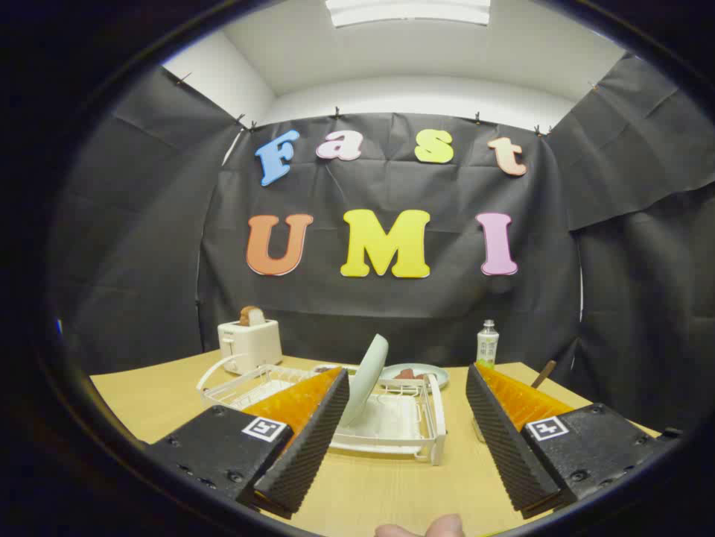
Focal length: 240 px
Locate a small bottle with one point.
column 487, row 344
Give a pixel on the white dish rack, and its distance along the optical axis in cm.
column 404, row 421, 35.8 centimetres
